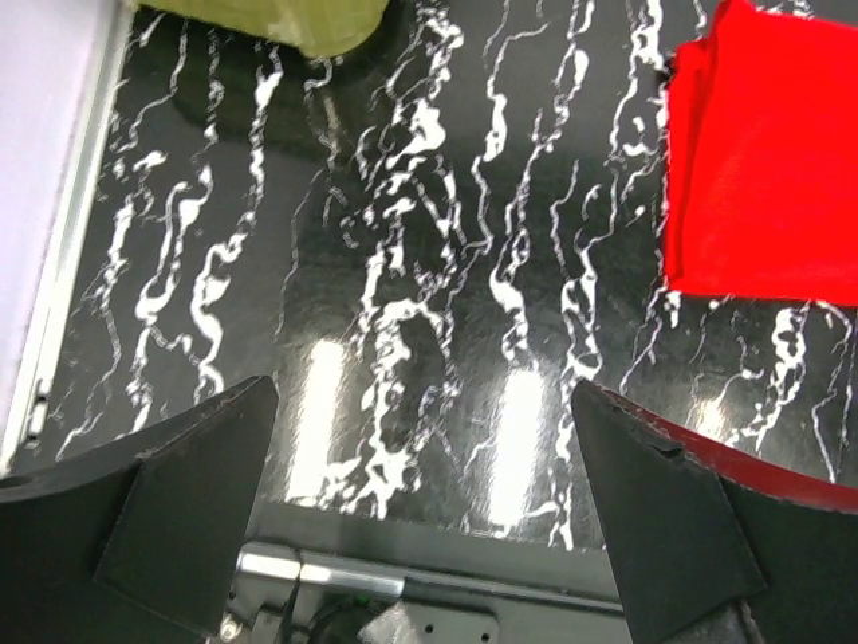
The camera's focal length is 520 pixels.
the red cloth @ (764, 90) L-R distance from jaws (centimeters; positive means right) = +24.5
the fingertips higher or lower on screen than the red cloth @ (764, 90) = lower
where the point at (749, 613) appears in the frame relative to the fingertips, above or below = below
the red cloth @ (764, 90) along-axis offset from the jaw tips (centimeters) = 29.8
